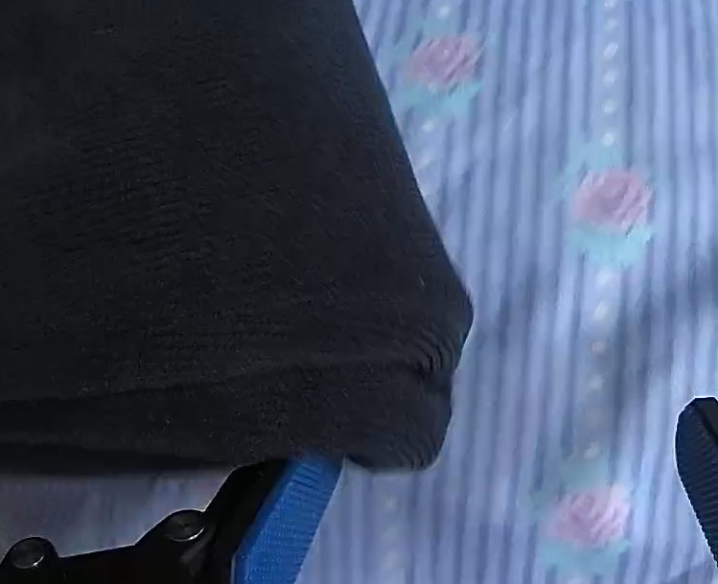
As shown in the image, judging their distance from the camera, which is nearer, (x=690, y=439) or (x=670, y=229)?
(x=690, y=439)

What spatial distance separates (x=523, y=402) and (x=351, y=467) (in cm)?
5.2

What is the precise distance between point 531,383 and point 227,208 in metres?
0.096

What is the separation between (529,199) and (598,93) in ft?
0.129

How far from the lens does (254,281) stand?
0.094 metres

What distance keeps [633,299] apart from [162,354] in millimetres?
118

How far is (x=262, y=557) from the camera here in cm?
7.9

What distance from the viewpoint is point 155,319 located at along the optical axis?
95mm

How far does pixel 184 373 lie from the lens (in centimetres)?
9.7

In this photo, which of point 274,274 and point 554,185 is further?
point 554,185

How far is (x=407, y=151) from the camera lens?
16.8 cm

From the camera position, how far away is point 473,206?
6.35 inches

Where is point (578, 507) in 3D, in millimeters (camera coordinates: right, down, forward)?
(56, 60, 145)

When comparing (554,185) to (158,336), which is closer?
(158,336)

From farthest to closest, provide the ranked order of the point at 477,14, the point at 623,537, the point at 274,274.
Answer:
the point at 477,14, the point at 623,537, the point at 274,274

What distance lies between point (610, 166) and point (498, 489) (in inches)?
3.76

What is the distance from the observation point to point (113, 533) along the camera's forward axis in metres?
0.180

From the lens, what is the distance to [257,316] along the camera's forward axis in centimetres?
9.4

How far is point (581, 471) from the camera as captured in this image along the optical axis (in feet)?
0.477

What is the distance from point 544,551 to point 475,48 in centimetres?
14.9

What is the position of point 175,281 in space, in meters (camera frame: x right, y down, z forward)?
(-0.030, -0.001, 0.094)

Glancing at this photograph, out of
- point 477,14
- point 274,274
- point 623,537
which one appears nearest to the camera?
point 274,274

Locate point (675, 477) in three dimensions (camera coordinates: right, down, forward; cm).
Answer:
(8.3, 5.2, 13.8)
